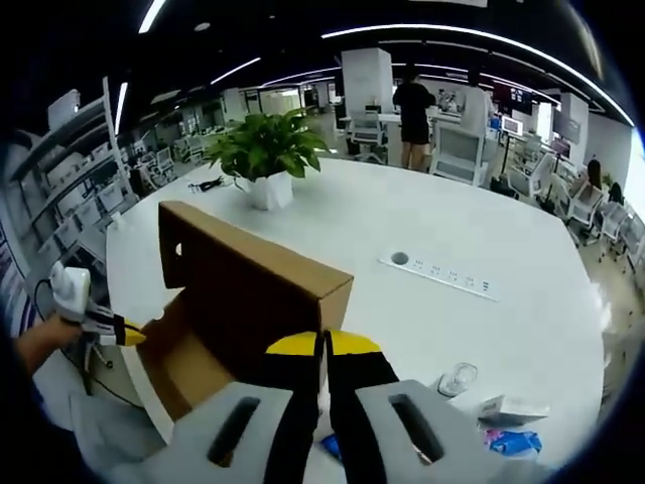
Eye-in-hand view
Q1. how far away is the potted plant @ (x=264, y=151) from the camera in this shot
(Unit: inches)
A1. 20.6in

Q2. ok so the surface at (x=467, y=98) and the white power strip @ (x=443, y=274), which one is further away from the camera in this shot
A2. the surface at (x=467, y=98)

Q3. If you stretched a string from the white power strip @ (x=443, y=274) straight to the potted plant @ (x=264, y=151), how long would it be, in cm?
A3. 53.4cm

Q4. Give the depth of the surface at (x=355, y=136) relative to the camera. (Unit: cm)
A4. 308.0cm

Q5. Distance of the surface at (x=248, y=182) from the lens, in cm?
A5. 63.6cm

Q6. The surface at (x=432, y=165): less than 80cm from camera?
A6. no

